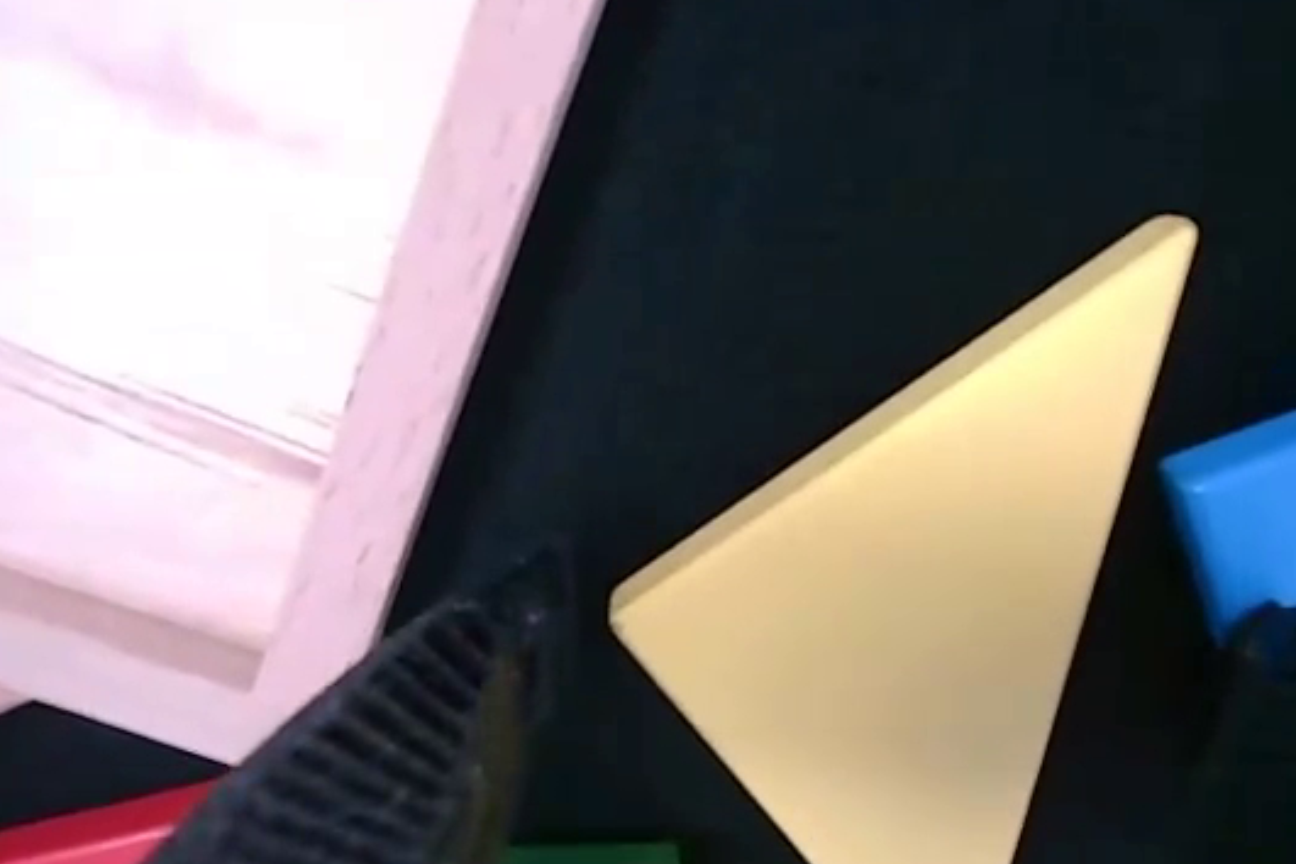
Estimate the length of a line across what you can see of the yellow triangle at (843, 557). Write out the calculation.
Real span ≈ 4.1 cm
Opposite edges: (716, 519), (1079, 627)
Span in pixels = sqrt((1079 - 716)^2 + (627 - 519)^2) = 379 px
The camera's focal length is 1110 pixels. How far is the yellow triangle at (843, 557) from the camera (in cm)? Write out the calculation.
Depth = focal length * real span / span in pixels = 1110 * 4.1 / 379 = 12.0 cm
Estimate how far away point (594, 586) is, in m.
0.124
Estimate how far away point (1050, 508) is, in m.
0.116
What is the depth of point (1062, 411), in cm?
11.3
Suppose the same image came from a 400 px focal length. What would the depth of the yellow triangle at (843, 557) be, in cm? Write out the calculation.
Depth = focal length * real span / span in pixels = 400 * 4.1 / 379 = 4.3 cm
